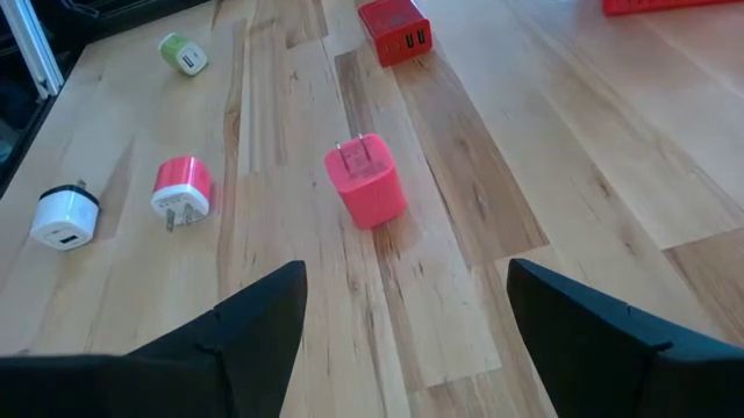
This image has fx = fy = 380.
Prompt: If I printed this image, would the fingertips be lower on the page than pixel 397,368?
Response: no

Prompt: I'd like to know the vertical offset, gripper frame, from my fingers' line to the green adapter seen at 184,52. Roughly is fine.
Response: up 71 mm

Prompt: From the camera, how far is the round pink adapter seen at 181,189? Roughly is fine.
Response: 235 mm

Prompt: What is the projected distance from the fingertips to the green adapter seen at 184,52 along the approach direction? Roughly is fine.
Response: 291 mm

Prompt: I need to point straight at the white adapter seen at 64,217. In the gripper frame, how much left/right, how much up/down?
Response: left 224 mm, down 37 mm

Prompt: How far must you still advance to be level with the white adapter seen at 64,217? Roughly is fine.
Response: 137 mm

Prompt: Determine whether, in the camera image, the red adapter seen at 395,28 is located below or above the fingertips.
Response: above

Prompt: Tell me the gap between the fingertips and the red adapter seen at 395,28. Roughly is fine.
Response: 240 mm

